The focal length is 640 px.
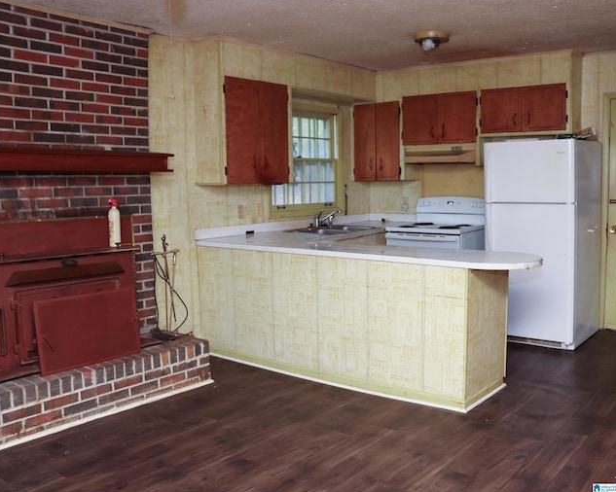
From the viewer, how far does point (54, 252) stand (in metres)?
3.90

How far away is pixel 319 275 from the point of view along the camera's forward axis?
4254mm

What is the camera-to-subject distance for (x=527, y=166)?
498cm

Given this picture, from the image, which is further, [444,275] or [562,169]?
[562,169]

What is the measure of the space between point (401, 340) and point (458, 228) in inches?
76.5

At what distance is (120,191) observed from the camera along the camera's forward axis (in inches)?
171

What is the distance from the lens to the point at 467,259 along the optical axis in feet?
11.9

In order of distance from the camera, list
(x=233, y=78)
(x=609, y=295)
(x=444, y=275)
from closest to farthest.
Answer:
(x=444, y=275), (x=233, y=78), (x=609, y=295)

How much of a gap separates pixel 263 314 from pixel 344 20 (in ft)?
6.85

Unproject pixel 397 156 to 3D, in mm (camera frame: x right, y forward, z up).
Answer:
(861, 6199, 866)

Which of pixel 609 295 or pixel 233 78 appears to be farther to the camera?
pixel 609 295

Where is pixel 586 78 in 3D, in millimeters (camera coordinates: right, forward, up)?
(2372, 5493, 1431)

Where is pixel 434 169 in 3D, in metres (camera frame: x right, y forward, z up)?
(1.25, 6.38, 0.76)

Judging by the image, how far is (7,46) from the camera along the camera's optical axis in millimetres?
3695

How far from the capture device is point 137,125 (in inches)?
175

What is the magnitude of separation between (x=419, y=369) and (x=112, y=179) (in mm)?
2342

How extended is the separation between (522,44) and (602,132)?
1115 mm

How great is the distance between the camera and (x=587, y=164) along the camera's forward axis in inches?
201

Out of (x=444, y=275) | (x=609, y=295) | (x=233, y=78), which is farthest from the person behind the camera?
(x=609, y=295)

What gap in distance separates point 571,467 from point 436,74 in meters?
3.94

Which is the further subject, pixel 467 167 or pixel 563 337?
pixel 467 167

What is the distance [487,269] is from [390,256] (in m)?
0.56

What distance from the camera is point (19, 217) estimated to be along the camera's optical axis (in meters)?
3.79
